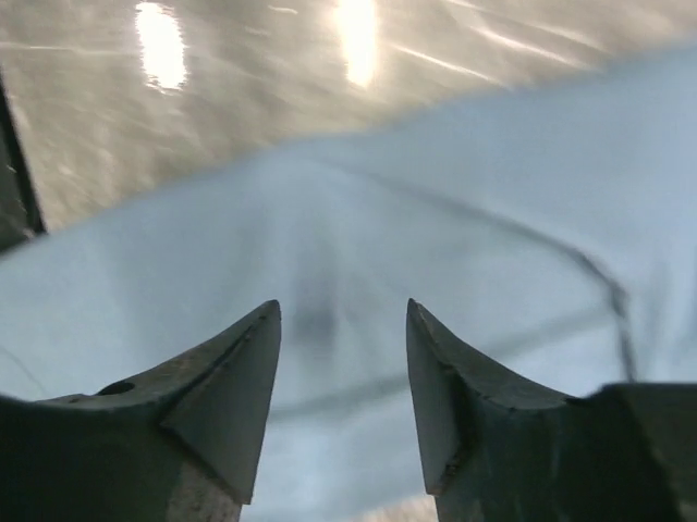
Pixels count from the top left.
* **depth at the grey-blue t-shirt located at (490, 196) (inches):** 9.9
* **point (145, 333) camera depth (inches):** 9.8
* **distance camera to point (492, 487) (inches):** 2.4
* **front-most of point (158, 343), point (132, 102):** point (132, 102)
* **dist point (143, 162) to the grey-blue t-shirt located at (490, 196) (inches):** 7.5
